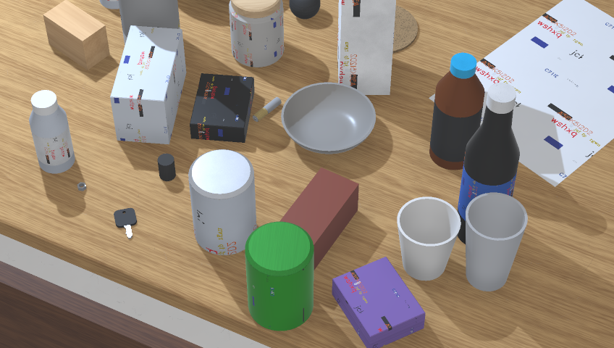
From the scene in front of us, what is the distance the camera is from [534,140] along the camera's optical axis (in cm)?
165.4

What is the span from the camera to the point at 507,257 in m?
1.446

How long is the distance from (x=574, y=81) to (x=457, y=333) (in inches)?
17.18

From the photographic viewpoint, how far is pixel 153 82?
1.611 metres

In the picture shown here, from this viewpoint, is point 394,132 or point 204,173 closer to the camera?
point 204,173

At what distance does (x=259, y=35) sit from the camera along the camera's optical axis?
5.547ft

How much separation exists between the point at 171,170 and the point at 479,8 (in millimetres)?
511

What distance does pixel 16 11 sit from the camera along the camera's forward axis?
1814 millimetres

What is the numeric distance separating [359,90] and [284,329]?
36.1cm

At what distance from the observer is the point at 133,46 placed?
165.4 centimetres

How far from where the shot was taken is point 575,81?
172.3 centimetres

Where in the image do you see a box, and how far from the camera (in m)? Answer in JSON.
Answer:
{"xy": [148, 85], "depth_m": 1.608}

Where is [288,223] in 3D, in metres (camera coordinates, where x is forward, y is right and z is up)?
(1.425, -0.020, -0.054)

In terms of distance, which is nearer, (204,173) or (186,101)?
(204,173)

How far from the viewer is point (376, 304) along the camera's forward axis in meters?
1.451

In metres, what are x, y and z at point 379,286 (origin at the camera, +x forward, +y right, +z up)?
(1.467, 0.081, -0.125)

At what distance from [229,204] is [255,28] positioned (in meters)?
0.311

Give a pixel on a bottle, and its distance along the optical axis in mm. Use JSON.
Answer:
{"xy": [490, 152], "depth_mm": 1426}

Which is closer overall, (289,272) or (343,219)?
(289,272)
